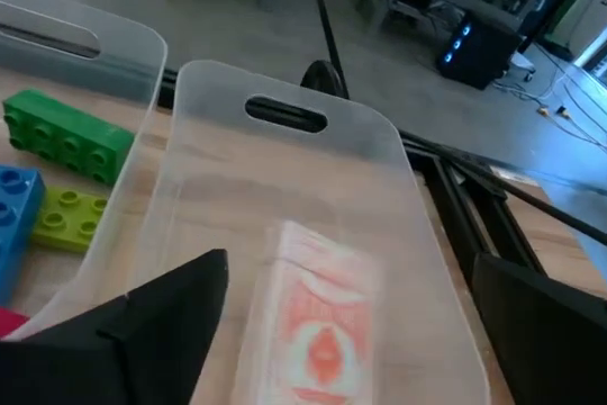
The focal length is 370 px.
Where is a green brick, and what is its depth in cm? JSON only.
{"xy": [60, 133], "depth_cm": 20.8}
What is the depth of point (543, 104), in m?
3.702
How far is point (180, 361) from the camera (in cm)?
7.9
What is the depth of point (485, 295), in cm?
10.1
